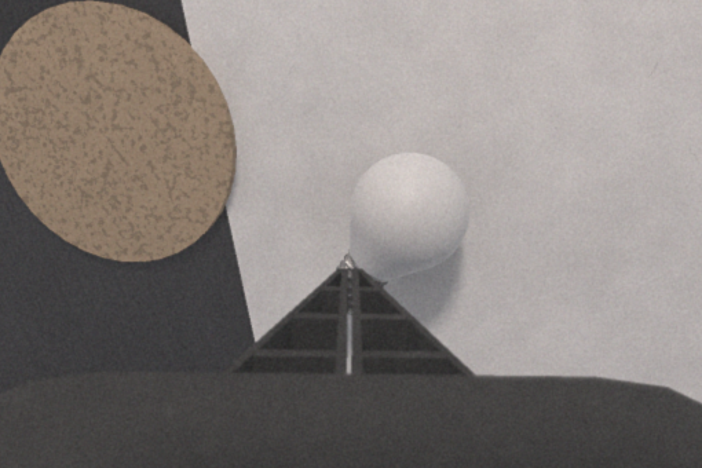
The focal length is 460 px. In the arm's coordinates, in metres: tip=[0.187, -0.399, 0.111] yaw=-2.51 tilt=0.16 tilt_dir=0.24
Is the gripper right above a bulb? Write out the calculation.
Bulb: pixel (405, 218)
Going straight down, the gripper lands at: (358, 262)
Gap right in the image ≈ 0.014 m
Gap up in the image ≈ 0.018 m
Image right, in the arm's axes = (cos(yaw), sin(yaw)) = (cos(-2.51), sin(-2.51)) = (-0.807, -0.590)
Image up, in the arm's axes = (-sin(yaw), cos(yaw)) = (0.590, -0.807)
Move = gap right × image right + gap up × image up = 0.014 × (-0.807, -0.590) + 0.018 × (0.590, -0.807) = (-0.001, -0.023) m
Goal = tip + move = (0.187, -0.399) + (-0.001, -0.023) = (0.186, -0.422) m
Distance to move = √((-0.001)² + (-0.023)²) = 0.023 m
Lined up (within 0.02 m)? 0.023 ≥ 0.02, so no
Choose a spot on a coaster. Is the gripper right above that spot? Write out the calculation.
Coaster: pixel (113, 131)
Going straight down, the gripper lands at: (358, 262)
Gap right in the image ≈ -0.093 m
Gap up in the image ≈ 0.033 m
Image right, in the arm's axes = (cos(yaw), sin(yaw)) = (cos(-2.51), sin(-2.51)) = (-0.807, -0.590)
Image up, in the arm's axes = (-sin(yaw), cos(yaw)) = (0.590, -0.807)
Move = gap right × image right + gap up × image up = -0.093 × (-0.807, -0.590) + 0.033 × (0.590, -0.807) = (0.095, 0.028) m
Goal = tip + move = (0.187, -0.399) + (0.095, 0.028) = (0.282, -0.371) m
Distance to move = √(0.095² + 0.028²) = 0.099 m
Lined up (within 0.02 m)? 0.099 ≥ 0.02, so no
